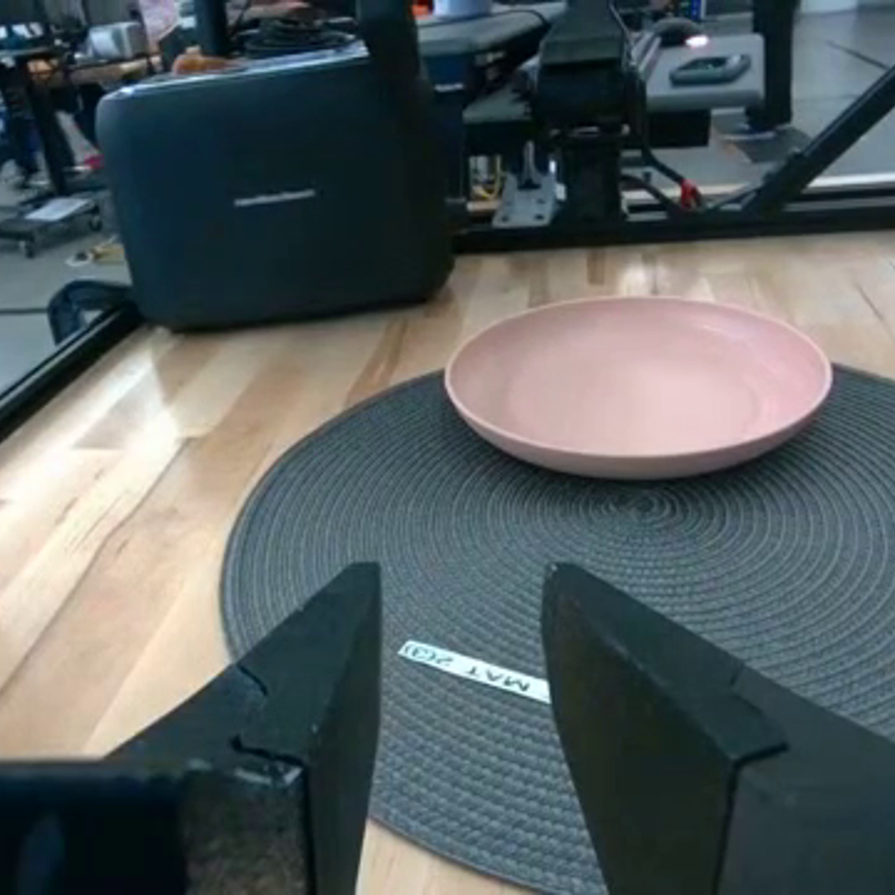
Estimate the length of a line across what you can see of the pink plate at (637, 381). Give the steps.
True size ≈ 18.8 cm
Edge pixels: (446, 387), (831, 387)
Apparent size = 831 - 446 = 385 px
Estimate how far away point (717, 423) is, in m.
0.405
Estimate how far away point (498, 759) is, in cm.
25.6
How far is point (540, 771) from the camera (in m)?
0.251
